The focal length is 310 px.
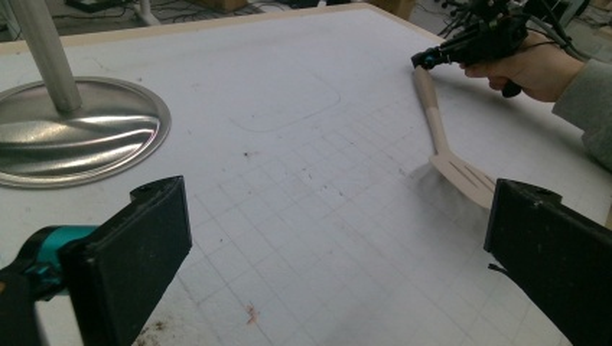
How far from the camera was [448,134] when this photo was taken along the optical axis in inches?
14.33

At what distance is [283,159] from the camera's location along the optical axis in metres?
0.282

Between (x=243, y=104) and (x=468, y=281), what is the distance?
0.854 ft

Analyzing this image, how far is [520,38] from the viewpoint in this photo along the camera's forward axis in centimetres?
38.2

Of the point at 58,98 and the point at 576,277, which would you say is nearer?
the point at 576,277

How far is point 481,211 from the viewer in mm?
283

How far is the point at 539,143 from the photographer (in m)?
0.392

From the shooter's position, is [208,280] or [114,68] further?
[114,68]

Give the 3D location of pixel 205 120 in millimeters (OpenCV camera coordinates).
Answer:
(-97, -51, 301)

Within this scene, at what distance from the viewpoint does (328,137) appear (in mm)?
318

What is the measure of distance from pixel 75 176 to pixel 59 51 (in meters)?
0.090

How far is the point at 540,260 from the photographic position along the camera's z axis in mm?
74

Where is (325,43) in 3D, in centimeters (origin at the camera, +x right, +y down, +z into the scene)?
(3.0, -19.9, 48.3)

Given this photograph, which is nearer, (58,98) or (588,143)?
(58,98)

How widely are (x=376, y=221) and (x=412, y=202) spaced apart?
4.6 centimetres

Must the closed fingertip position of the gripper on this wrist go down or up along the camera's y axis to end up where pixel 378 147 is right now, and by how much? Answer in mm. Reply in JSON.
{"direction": "up", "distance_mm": 33}

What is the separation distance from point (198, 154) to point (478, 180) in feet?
0.827

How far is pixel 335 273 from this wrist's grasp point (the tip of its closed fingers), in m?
0.117

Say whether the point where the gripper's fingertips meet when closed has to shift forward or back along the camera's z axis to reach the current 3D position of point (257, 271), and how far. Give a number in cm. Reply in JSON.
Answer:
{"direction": "forward", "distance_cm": 8.9}

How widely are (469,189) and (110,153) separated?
299 millimetres

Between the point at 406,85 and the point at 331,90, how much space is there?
120mm

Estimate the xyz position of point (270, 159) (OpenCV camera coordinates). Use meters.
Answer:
(-0.032, -0.012, 0.279)

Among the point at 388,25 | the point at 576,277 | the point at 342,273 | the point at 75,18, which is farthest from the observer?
the point at 75,18

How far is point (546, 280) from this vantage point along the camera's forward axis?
0.073 m

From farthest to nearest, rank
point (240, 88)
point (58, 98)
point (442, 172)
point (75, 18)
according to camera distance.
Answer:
point (75, 18) > point (240, 88) > point (442, 172) > point (58, 98)

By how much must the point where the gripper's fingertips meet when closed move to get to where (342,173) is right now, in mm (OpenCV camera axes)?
(23, -7, 170)

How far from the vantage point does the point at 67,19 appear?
1679 millimetres
